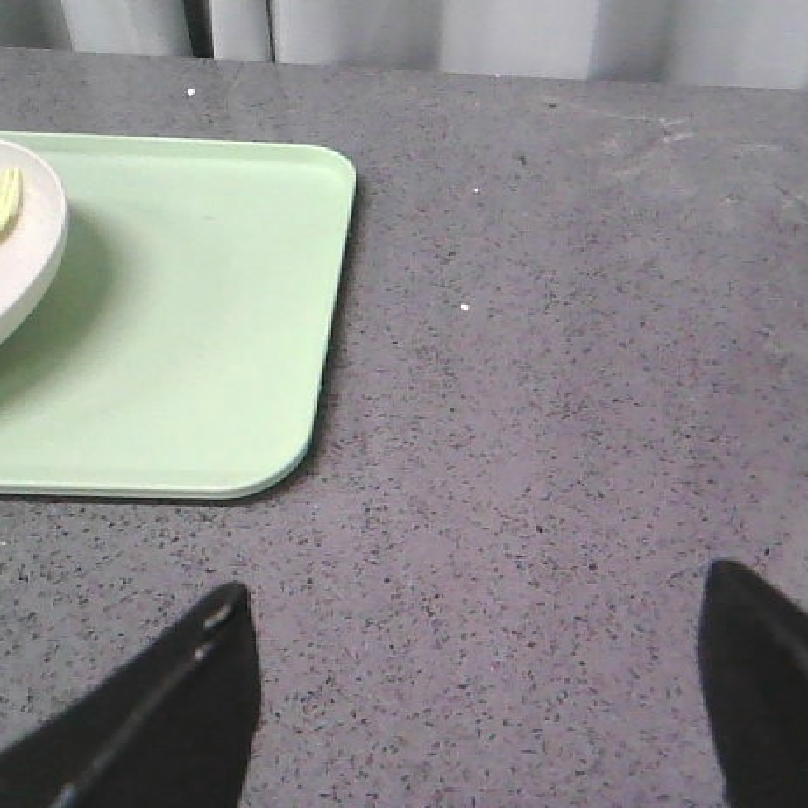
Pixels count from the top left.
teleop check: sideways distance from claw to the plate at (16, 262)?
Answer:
245 mm to the left, more or less.
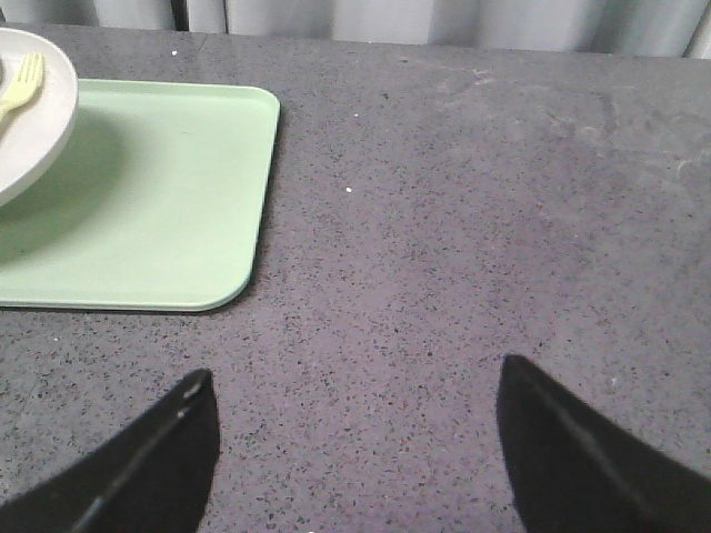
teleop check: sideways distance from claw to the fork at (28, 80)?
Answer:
255 mm to the left, more or less.
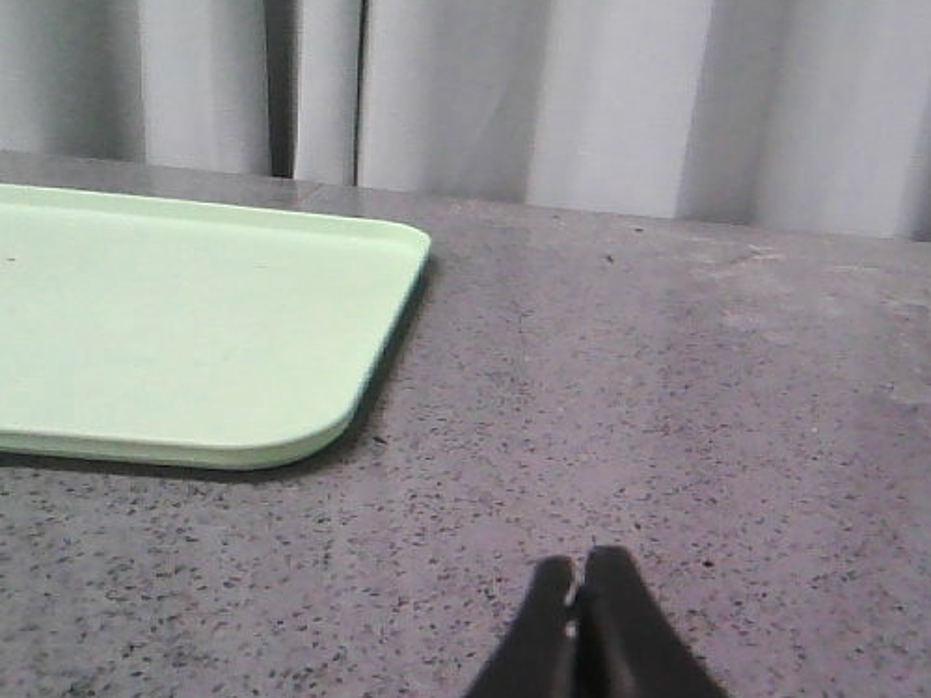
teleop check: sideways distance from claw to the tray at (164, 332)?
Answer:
178 mm to the left, more or less.
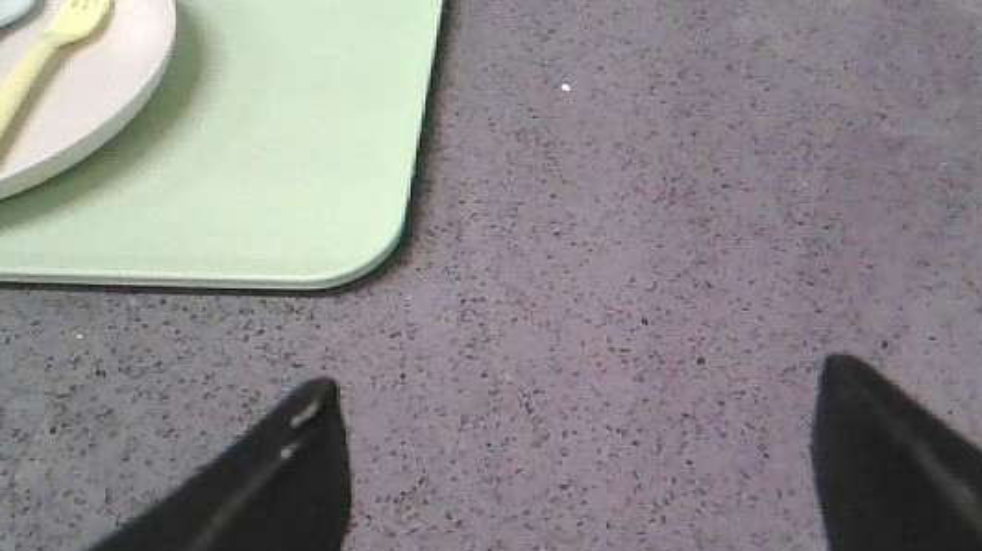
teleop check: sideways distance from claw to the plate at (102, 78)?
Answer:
232 mm to the left, more or less.
